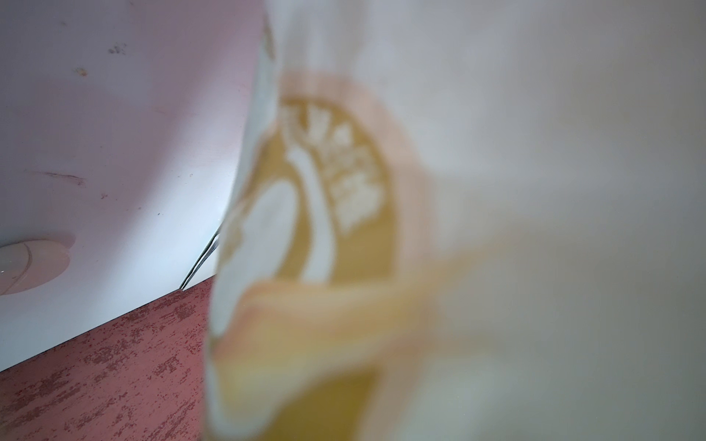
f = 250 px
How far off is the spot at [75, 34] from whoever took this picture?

11.9 centimetres

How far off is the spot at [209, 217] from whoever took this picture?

35.1 centimetres

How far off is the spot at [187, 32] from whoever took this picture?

15.0 centimetres

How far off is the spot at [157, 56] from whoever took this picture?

14.9 centimetres

